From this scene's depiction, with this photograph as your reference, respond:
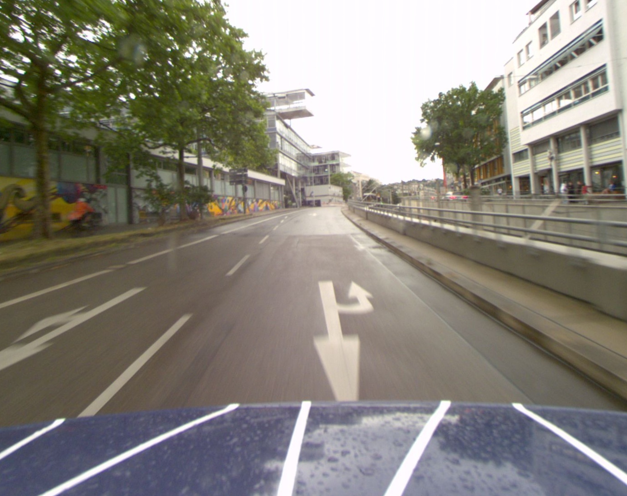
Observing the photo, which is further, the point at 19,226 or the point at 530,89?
the point at 530,89

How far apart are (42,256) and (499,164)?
71.4m

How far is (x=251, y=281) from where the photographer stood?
8499mm

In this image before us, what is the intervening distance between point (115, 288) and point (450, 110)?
61.4 metres

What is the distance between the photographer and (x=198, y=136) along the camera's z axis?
26194 millimetres

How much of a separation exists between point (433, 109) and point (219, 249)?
55.5 m

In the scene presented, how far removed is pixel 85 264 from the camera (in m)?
11.9

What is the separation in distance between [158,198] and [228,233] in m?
4.43

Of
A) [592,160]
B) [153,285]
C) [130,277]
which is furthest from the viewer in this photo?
[592,160]

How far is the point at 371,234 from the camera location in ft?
52.5

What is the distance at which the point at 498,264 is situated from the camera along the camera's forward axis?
7182 mm

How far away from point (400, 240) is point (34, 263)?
10.6m

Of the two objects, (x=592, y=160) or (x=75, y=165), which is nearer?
(x=75, y=165)

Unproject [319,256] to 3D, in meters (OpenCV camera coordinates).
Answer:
(0.15, 0.19, 11.75)

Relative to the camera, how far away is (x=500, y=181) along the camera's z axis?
239ft

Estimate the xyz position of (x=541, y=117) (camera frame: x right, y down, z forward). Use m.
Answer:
(22.07, -12.64, 38.93)

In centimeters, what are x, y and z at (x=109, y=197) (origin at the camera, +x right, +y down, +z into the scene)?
(-1274, -317, 2519)

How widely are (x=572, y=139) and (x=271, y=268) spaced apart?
129 feet

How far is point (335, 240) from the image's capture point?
15.6m

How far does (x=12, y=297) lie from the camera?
815cm

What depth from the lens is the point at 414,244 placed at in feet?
40.8

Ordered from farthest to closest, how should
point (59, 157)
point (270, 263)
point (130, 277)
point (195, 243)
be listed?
point (59, 157)
point (195, 243)
point (270, 263)
point (130, 277)

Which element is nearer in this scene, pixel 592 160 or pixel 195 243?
pixel 195 243
